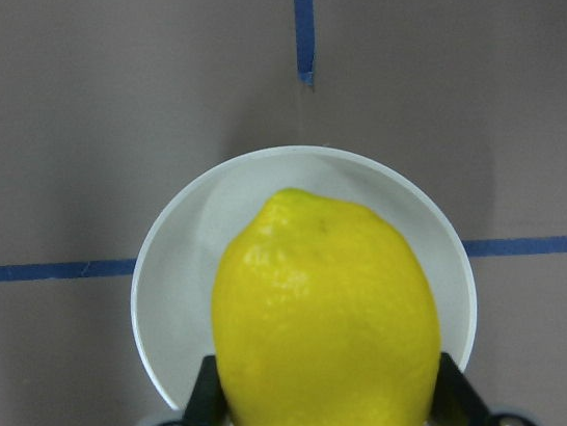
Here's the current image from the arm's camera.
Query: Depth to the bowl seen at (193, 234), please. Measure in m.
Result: 0.245 meters
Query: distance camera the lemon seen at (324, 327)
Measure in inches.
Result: 4.7 inches
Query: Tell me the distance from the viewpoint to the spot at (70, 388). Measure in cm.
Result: 31.0 centimeters
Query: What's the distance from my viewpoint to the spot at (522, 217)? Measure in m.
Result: 0.264 meters
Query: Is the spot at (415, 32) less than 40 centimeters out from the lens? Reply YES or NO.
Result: YES
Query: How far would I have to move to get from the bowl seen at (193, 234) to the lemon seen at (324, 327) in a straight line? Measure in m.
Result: 0.139 meters
